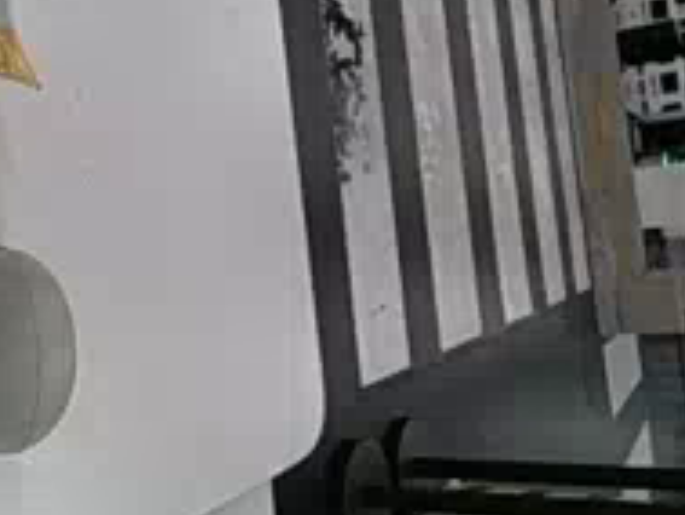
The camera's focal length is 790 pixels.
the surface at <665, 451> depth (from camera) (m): 9.1
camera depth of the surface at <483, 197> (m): 3.8
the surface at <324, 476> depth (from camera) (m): 2.2
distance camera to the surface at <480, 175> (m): 3.8
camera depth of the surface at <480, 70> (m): 4.0
